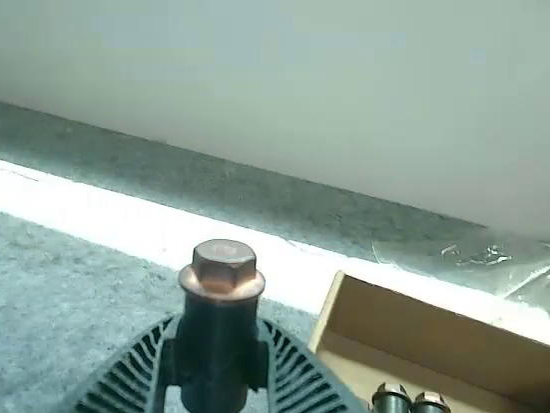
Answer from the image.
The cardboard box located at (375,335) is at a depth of 11 inches.
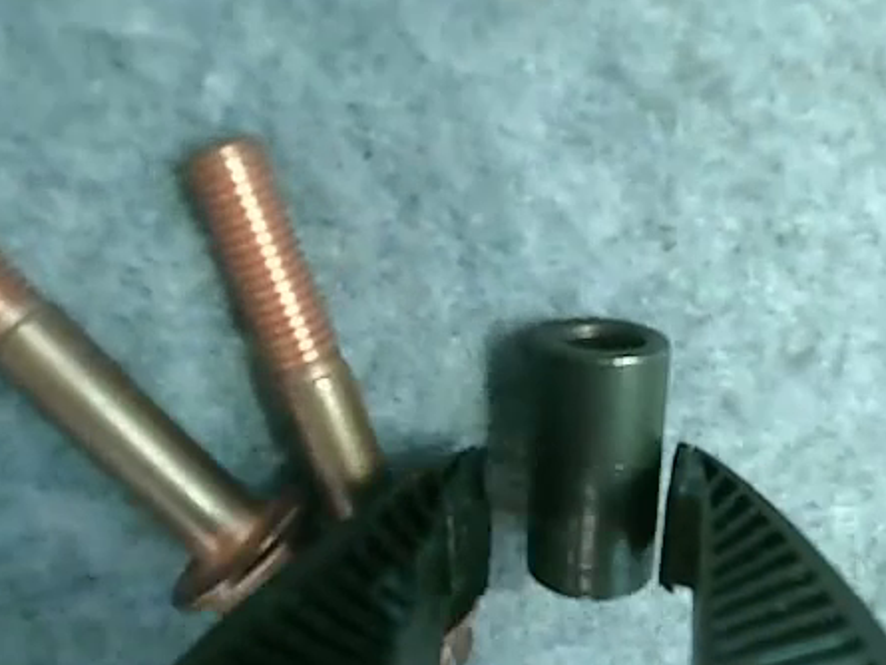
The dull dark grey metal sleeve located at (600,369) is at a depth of 4 inches.
